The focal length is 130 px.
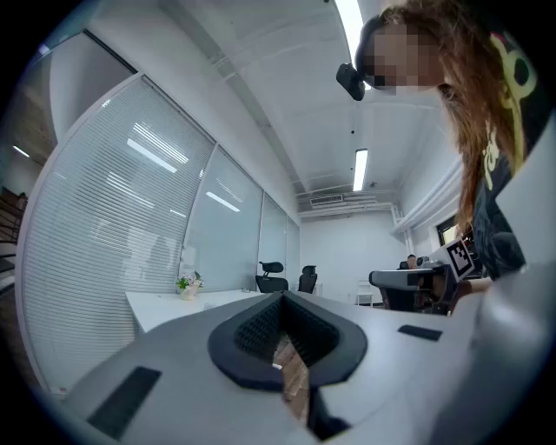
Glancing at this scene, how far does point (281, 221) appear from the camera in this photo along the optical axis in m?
2.85

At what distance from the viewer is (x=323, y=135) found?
2.23 metres

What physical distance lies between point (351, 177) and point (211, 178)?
137.65 inches

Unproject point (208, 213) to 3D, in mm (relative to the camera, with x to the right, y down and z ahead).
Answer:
(-688, -102, 1175)

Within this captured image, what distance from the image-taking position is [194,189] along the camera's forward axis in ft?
3.43

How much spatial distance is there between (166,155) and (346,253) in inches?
168.19

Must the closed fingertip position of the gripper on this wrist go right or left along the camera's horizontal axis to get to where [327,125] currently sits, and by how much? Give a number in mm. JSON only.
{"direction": "right", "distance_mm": 878}

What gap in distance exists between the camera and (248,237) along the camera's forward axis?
172.6 cm

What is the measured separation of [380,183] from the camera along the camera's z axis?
3.17 m

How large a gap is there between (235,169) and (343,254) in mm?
3566

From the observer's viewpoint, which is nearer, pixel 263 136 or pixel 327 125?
pixel 327 125

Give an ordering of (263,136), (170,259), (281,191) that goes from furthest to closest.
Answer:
(281,191) > (263,136) > (170,259)

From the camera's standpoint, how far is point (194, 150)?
3.419 feet

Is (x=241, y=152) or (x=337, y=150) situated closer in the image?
(x=241, y=152)

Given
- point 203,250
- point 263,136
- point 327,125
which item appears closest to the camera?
point 203,250

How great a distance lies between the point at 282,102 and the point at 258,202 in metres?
1.74

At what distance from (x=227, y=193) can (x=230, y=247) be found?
2.031 feet

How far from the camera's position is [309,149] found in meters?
2.57

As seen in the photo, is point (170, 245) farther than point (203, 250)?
No

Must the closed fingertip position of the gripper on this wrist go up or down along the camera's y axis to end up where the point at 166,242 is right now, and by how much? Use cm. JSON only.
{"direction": "down", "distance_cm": 8.1}

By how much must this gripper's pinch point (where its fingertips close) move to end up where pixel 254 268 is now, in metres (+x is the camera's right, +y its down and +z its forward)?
(-0.355, 0.568, 1.646)

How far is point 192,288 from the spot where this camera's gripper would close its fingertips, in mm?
905

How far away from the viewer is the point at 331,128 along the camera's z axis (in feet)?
6.78

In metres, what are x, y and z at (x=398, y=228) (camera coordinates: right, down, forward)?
(3.094, 0.113, 2.720)

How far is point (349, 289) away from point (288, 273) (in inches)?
75.26

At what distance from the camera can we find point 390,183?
3076 millimetres

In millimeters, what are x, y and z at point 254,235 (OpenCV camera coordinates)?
(-358, 176, 1857)
